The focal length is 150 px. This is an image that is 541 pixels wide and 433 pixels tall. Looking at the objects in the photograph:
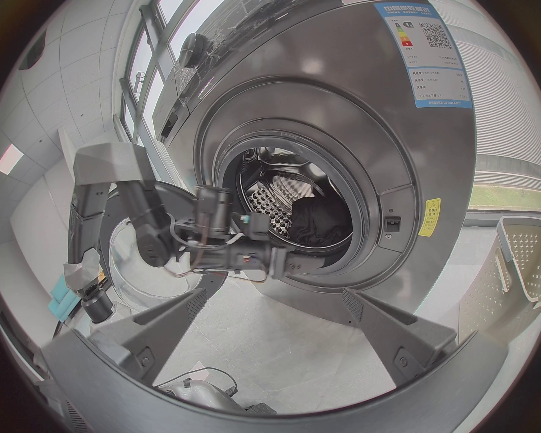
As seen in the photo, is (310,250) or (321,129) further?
(310,250)

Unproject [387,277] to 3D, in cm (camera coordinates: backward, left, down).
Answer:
(-19.8, -19.9, 10.4)

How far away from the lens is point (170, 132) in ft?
0.911

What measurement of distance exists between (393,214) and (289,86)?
19.1 centimetres

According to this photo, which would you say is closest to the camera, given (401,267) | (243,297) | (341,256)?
(401,267)

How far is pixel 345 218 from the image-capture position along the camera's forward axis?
0.339 m

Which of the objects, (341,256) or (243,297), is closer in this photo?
(341,256)

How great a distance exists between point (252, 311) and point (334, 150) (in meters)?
0.697

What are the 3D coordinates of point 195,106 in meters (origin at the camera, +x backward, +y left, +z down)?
(-0.194, 0.126, -0.186)

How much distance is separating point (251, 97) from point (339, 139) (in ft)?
0.391

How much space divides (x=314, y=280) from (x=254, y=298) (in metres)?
0.452

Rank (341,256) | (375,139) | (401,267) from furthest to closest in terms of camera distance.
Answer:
1. (341,256)
2. (401,267)
3. (375,139)

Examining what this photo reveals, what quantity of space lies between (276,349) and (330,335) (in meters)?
0.200

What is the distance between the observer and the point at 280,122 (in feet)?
0.525

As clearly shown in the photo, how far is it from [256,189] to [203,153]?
336 mm

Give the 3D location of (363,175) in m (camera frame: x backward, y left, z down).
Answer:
(-0.148, -0.105, -0.047)

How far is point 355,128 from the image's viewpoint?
0.394 ft

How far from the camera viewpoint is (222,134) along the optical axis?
21.5cm

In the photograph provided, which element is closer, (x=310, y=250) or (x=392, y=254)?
(x=392, y=254)

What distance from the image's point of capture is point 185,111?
21.1 centimetres

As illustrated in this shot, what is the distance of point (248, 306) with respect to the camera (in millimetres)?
626

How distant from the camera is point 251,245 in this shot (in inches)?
7.88

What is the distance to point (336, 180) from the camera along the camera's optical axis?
168 mm
